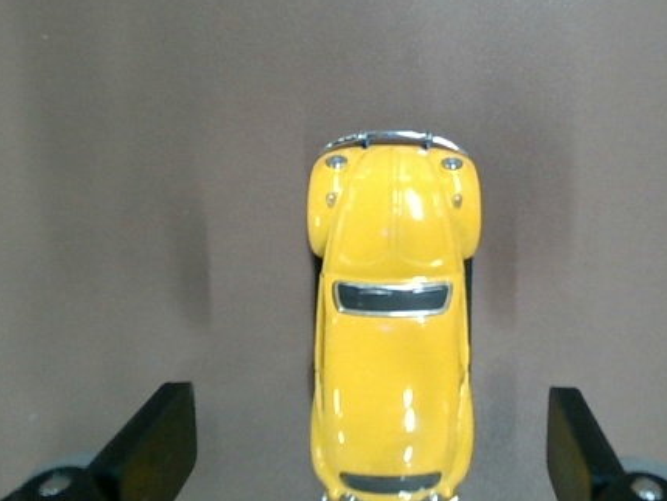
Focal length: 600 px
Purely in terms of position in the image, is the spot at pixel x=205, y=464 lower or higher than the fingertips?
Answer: The spot at pixel x=205, y=464 is lower in the image.
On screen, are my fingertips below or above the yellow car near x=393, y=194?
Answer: In the frame, the fingertips are below the yellow car near x=393, y=194.
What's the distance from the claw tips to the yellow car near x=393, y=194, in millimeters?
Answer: The yellow car near x=393, y=194 lies roughly 59 mm from the fingertips.
